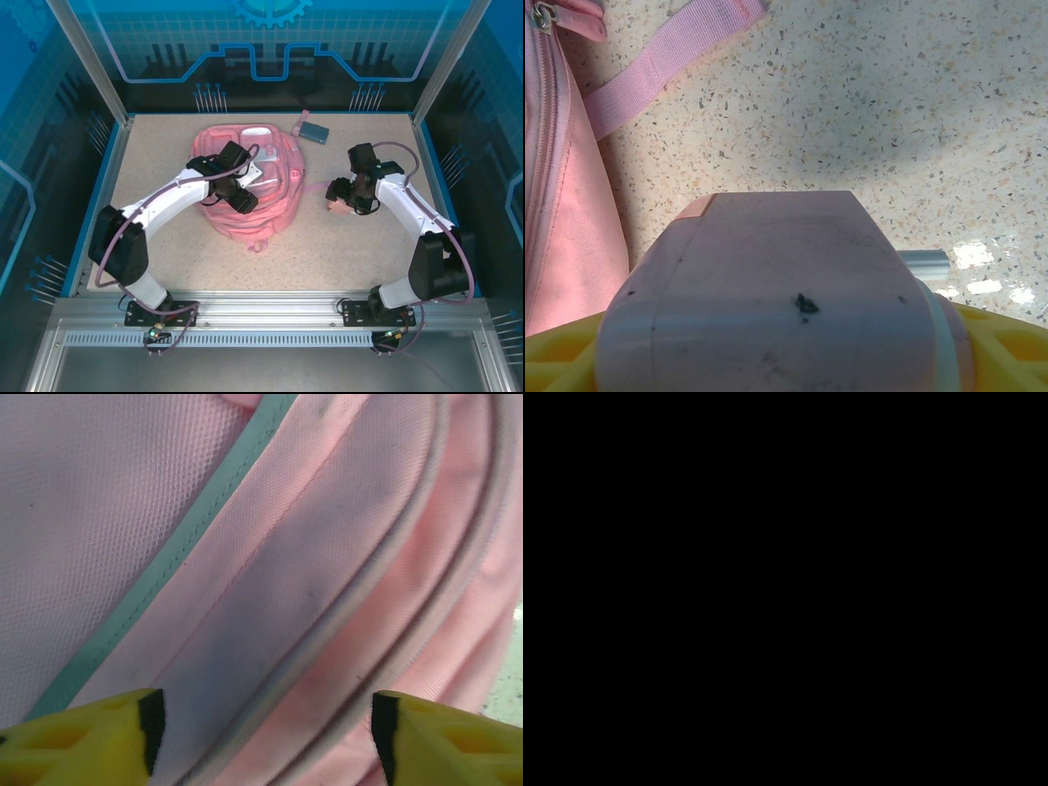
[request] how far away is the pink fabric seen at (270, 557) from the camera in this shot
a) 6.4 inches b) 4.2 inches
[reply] b) 4.2 inches
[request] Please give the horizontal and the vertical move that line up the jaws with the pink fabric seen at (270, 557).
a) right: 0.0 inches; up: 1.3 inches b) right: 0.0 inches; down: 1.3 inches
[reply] a) right: 0.0 inches; up: 1.3 inches
